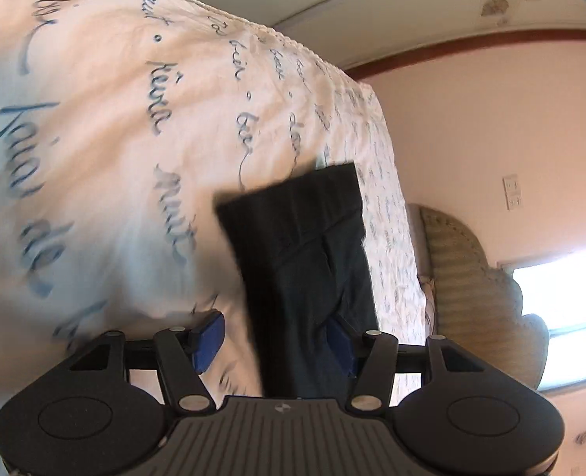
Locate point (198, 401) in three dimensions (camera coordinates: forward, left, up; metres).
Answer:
(0.057, 0.022, -0.038)

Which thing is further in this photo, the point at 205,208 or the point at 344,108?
the point at 344,108

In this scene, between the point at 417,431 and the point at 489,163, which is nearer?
the point at 417,431

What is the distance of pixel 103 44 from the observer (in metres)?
0.093

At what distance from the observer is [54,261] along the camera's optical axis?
3.07 inches

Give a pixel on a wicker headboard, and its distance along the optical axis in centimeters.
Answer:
(461,253), 133.4 centimeters

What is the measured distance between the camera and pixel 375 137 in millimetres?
547

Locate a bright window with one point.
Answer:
(559,300)

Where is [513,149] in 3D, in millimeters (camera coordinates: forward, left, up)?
(1093, -1091, 448)

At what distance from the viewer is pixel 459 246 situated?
1331mm

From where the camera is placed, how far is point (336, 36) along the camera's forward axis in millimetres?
867

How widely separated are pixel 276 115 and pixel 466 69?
1435mm

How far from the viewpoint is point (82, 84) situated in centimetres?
8.5

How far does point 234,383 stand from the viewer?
0.155 m

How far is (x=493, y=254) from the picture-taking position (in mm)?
1287

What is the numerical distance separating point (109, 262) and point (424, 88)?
153.9cm

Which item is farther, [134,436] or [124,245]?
[124,245]

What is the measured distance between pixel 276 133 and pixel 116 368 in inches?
7.64

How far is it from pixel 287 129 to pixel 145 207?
0.488 ft
